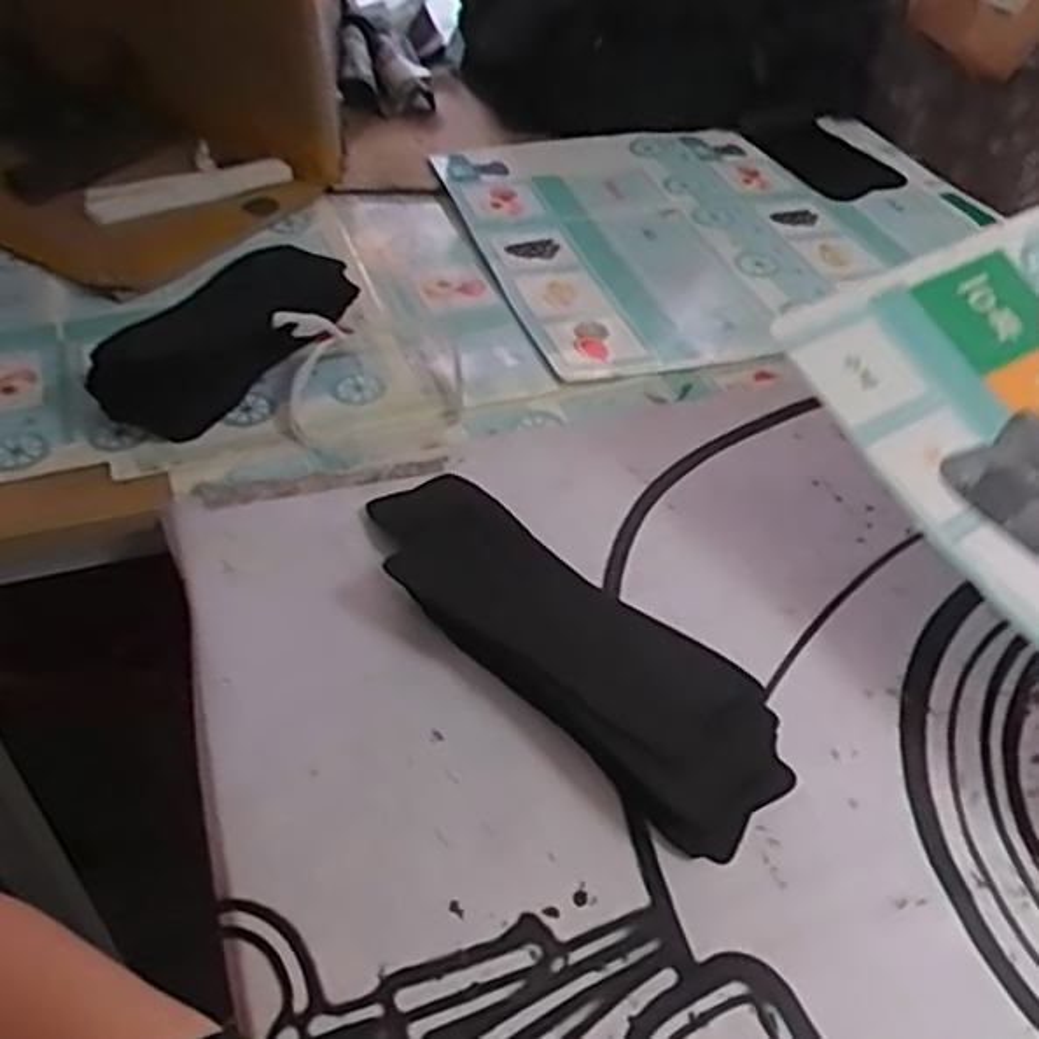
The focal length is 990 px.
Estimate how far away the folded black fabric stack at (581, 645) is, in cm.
55.1
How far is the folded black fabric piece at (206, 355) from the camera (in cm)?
72.1
